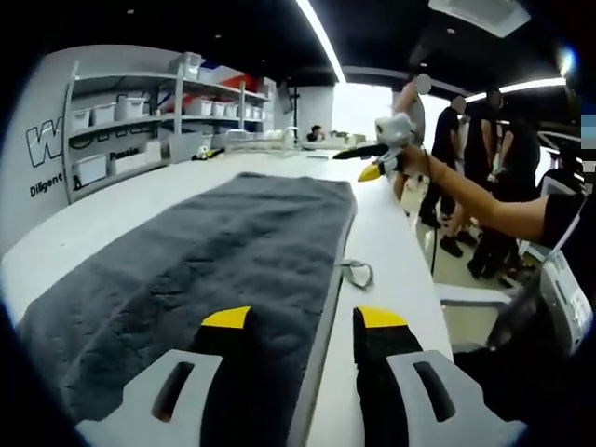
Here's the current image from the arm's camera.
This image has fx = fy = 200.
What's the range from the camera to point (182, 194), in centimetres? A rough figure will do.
~42 centimeters
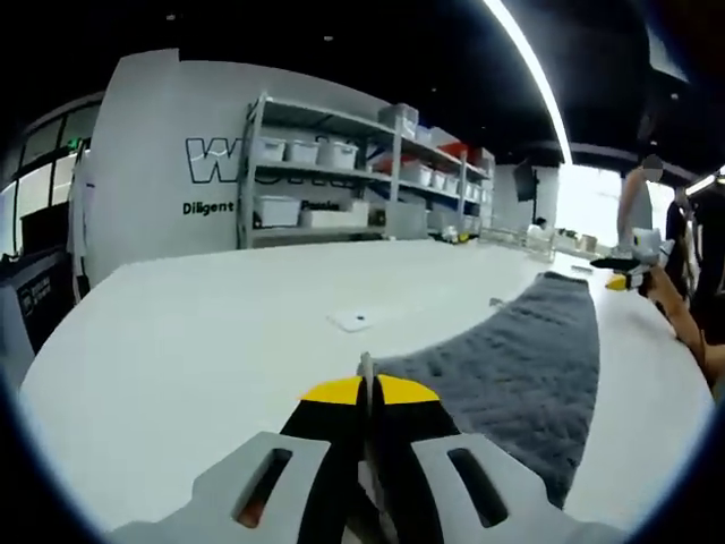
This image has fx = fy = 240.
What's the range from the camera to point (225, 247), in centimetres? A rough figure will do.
~210 centimeters
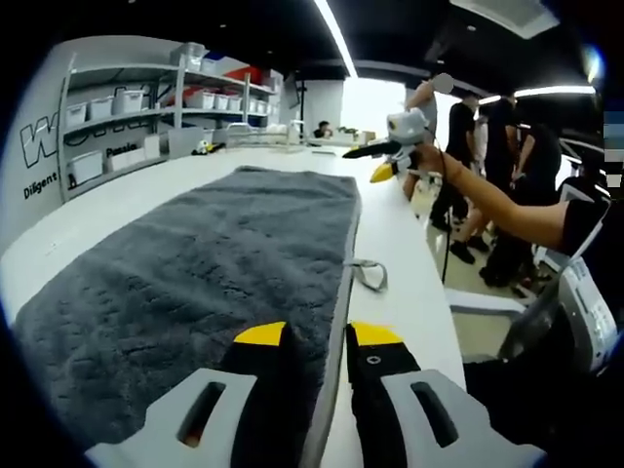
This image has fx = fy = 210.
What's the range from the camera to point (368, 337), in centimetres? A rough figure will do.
~9 centimeters
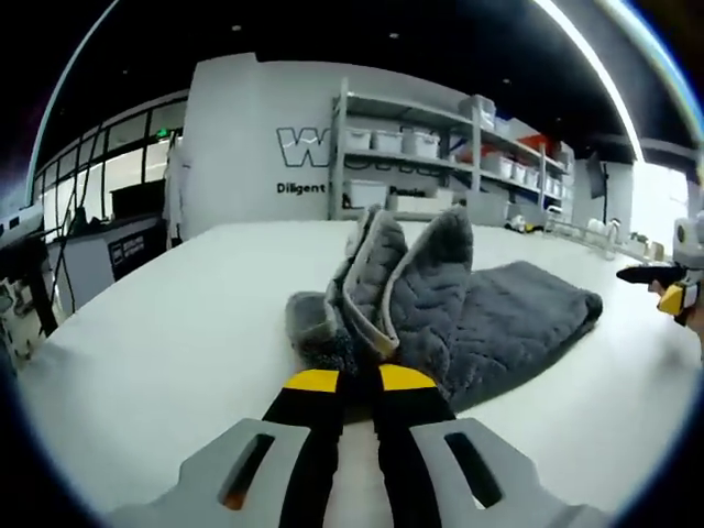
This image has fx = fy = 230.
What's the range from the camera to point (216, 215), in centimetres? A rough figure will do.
~214 centimeters
